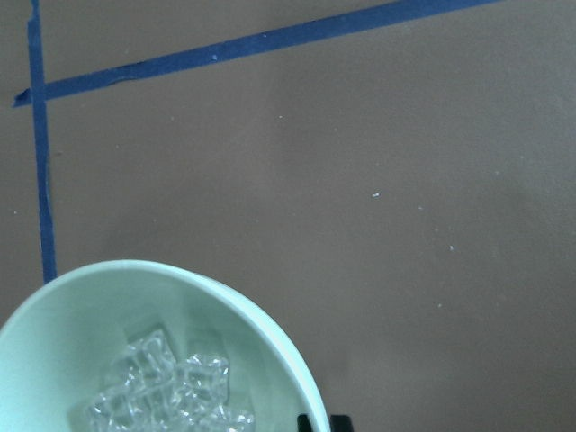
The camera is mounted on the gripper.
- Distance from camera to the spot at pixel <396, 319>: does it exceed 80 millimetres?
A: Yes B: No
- A
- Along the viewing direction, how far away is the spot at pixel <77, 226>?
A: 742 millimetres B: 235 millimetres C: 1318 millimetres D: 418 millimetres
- B
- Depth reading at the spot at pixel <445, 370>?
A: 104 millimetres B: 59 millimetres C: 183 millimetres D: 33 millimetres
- C
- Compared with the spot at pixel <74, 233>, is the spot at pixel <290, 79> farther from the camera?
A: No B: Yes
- A
